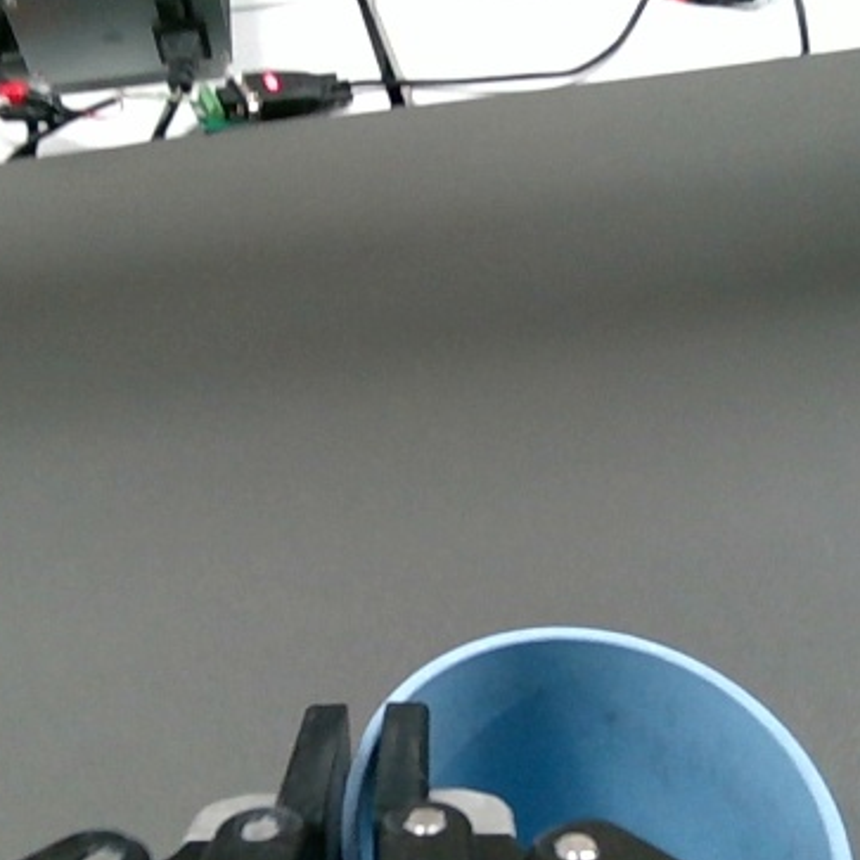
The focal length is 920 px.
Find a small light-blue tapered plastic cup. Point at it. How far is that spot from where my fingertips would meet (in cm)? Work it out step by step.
Where the fingertips would meet: pixel (369, 800), depth: about 16.4 cm
Small light-blue tapered plastic cup: pixel (579, 726), depth: about 17.9 cm
Ahead = object depth - fingertip depth = 17.9 - 16.4 = 1.5 cm
Right of the fingertips: about 4.0 cm
Down from the fingertips: about -0.9 cm
Distance = sqrt(ahead^2 + right^2 + down^2) = sqrt(1.5^2 + 4.0^2 + (-0.9)^2) = 4.4 cm
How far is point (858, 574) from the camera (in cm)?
31.8
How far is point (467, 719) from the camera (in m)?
0.175
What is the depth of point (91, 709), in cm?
29.6
